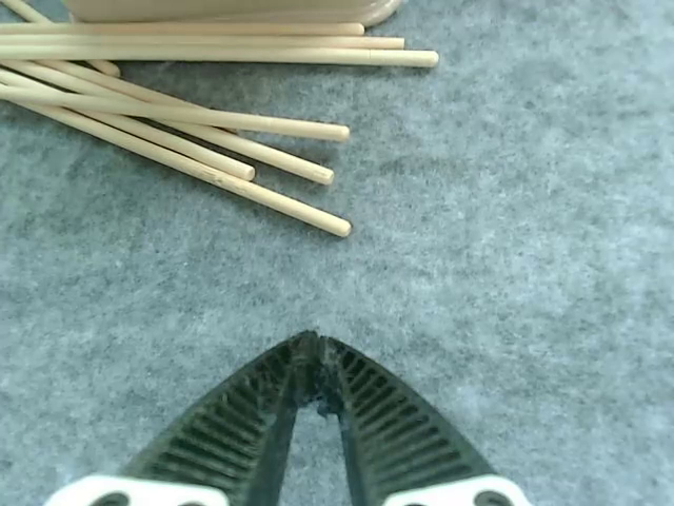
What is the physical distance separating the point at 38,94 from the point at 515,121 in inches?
7.21

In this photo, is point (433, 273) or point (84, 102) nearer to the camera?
point (433, 273)

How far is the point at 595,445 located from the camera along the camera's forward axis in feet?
0.43

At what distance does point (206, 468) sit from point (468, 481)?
0.04 metres

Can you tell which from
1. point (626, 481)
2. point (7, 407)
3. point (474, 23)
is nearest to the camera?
point (626, 481)

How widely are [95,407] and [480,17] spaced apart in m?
0.19

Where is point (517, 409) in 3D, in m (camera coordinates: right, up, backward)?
(0.049, -0.045, -0.138)

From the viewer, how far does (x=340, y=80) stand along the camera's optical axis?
0.18 meters

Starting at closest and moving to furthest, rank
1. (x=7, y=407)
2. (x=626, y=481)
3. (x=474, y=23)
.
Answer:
1. (x=626, y=481)
2. (x=7, y=407)
3. (x=474, y=23)

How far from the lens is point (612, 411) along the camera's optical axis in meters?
0.14

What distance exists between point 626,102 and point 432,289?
0.10 meters

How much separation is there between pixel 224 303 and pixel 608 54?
0.16m

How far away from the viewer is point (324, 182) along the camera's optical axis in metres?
0.17

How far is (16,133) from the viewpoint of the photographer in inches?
7.60

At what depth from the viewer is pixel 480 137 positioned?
167 millimetres

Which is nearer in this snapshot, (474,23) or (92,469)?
(92,469)

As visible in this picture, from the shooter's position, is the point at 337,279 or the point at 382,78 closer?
the point at 337,279

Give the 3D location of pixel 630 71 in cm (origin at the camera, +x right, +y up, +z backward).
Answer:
(9.9, 6.4, -16.8)

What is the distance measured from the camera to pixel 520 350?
0.14 m

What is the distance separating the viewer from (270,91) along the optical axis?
0.18 m

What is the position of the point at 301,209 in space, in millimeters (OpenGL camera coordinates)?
(-16, 15, -162)

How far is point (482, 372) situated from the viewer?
142 millimetres

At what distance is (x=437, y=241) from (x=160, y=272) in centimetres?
9.6
